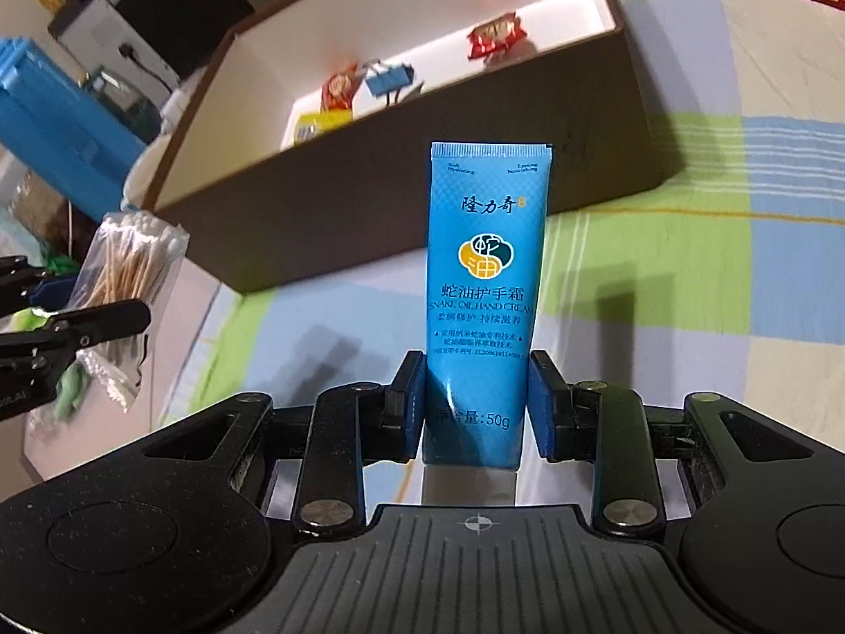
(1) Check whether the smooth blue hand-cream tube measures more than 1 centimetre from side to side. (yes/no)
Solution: yes
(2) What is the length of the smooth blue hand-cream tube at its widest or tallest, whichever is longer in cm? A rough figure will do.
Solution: 9 centimetres
